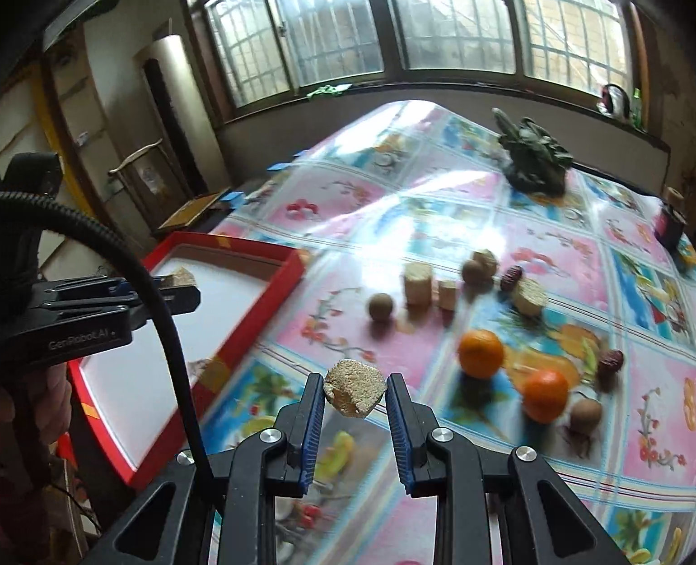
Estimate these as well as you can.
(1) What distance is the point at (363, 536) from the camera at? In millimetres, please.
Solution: 108 mm
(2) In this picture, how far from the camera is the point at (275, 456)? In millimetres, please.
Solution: 68 mm
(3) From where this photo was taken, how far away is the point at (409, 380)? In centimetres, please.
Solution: 18 cm
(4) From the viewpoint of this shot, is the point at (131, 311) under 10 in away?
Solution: yes
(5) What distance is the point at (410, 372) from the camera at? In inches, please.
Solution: 7 in
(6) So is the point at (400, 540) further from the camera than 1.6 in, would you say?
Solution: yes
